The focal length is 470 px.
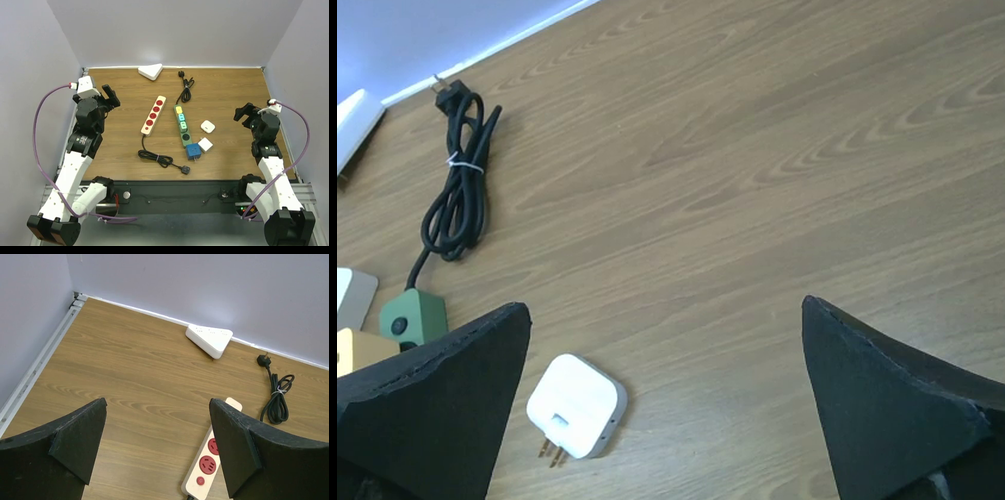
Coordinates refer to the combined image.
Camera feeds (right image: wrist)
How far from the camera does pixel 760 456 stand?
28.6 centimetres

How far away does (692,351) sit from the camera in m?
0.33

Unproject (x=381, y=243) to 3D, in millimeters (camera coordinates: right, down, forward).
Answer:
(-303, -7, 495)

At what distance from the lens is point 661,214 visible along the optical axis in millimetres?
383

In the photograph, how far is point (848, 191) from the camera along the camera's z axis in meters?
0.33

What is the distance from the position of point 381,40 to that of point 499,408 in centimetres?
58.4

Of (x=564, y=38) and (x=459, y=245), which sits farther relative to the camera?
(x=564, y=38)

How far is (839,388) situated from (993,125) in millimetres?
293

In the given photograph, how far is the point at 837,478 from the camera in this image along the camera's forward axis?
117 millimetres

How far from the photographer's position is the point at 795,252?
329mm

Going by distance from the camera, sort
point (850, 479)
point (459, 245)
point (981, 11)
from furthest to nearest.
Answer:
point (459, 245), point (981, 11), point (850, 479)

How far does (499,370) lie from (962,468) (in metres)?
0.11

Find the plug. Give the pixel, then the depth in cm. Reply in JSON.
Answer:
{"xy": [577, 405], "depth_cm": 32.6}

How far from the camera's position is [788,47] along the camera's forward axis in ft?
1.32

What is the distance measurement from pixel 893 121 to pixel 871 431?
0.30 metres

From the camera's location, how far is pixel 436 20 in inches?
21.07

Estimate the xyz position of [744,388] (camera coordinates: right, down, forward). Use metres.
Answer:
(0.048, 0.090, 0.305)

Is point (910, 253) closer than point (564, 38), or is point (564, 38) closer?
point (910, 253)
